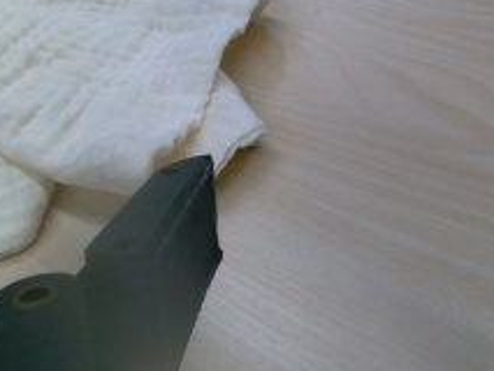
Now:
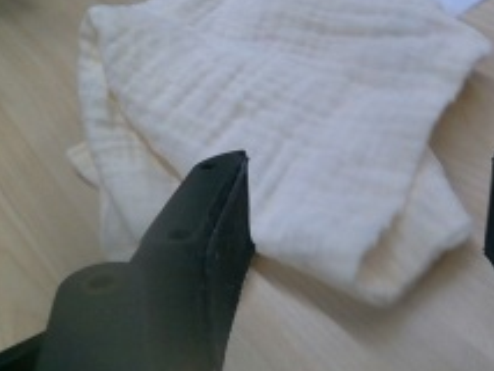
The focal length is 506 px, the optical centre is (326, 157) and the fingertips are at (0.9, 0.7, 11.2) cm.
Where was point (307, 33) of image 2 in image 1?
out of view
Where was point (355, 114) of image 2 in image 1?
[154, 54]
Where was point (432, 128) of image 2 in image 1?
[223, 51]
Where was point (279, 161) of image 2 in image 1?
[78, 100]
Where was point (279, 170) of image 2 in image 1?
[78, 107]
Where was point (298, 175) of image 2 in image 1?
[97, 109]
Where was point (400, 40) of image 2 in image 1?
out of view
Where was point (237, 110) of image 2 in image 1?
[31, 60]
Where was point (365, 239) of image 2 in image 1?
[158, 143]
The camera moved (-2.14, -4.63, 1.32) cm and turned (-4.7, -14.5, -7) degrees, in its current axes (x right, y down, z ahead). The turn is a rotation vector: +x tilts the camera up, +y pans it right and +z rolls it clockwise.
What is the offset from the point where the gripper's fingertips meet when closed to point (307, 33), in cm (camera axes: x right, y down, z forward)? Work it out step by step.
In image 1: out of view, so can't triangulate
Depth ~ 21.9 cm
Right of the camera = (x - centre x) * depth / focal length = (307 - 326) * 21.9 / 506 = -0.8 cm
Down from the camera = (y - centre y) * depth / focal length = (33 - 157) * 21.9 / 506 = -5.4 cm
Offset = (right, down, depth) - fingertips = (-0.8, -5.4, 21.9) - (0.9, 0.7, 11.2) = (-1.7, -6.1, 10.7) cm
Between the fingers? no
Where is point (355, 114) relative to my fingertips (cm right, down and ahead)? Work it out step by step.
In image 1: (154, 54)
Lens distortion: small
With the camera's turn undone = (154, 54) rotated by (4.7, 14.5, 7) degrees = (302, 4)
Disparity in y = 4 - 114 = -110 px
Pixels from centre = 4 - 157 = -153 px
Depth = (focal length * move down - pixels from centre * move ahead) / disparity = (506 * (-4.63) - (-153) * 1.32) / (-110) = (-2342.78 - (-201.96)) / (-110) = -2140.82 / (-110) = 19.5 cm
Right of the camera = (x - centre x) * depth / focal length = (355 - 326) * 19.5 / 506 = 1.1 cm
Down from the camera = (y - centre y) * depth / focal length = (114 - 157) * 19.5 / 506 = -1.7 cm
Offset = (right, down, depth) - fingertips = (1.1, -1.7, 19.5) - (0.9, 0.7, 11.2) = (0.2, -2.4, 8.3) cm
Between the fingers? no
